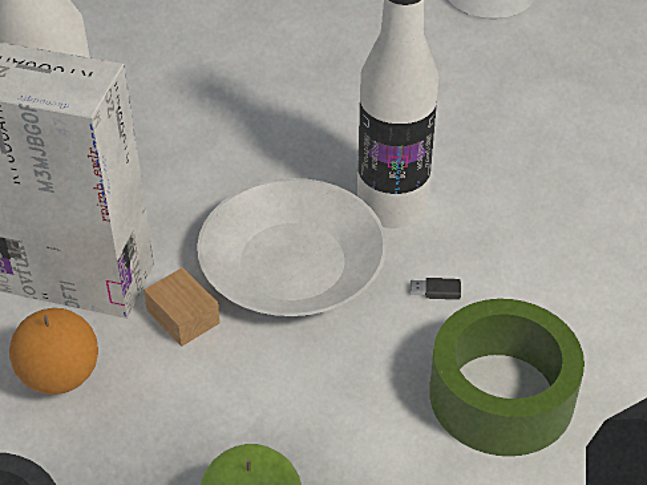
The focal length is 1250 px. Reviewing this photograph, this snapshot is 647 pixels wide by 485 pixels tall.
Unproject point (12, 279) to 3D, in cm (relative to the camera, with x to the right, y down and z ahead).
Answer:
(-24.3, 2.9, 97.5)

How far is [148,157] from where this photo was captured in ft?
3.61

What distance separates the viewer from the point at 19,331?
0.90m

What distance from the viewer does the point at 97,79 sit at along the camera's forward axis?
849 millimetres

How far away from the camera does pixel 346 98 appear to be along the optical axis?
3.786 feet

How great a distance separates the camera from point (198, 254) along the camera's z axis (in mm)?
987

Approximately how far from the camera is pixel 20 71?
855 millimetres

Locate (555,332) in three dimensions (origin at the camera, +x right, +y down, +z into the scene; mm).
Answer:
(168, 65, 901)

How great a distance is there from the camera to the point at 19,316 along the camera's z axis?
974 mm

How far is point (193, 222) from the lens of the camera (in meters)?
1.04

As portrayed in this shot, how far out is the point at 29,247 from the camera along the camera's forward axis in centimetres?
94.0

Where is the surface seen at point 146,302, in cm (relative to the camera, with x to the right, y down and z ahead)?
(-13.7, 4.6, 96.9)
